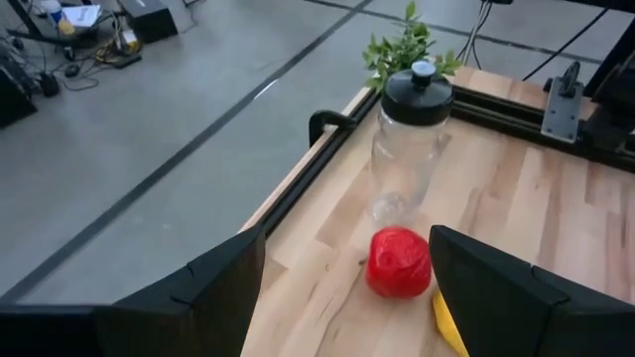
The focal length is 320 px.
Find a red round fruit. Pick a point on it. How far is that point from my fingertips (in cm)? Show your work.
Where the fingertips would meet: pixel (350, 238), depth ≈ 11.0 cm
Red round fruit: pixel (398, 267), depth ≈ 33.2 cm
Forward = object depth − fingertip depth = 33.2 − 11.0 = 22.2 cm
Right of the fingertips ≈ 7.0 cm
Down from the fingertips ≈ 6.9 cm
Distance = √(forward² + right² + down²) = √(22.2² + 7.0² + 6.9²) = 24.3 cm
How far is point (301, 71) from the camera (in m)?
2.297
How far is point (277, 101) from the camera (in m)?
2.077
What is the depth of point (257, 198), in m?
1.565
